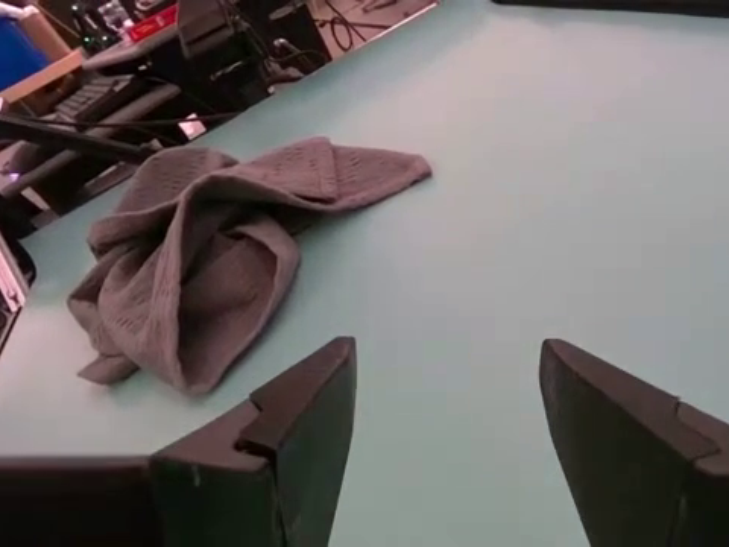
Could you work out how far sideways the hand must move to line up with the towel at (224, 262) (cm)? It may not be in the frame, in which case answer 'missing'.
14.4 cm left
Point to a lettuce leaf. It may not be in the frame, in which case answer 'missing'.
missing
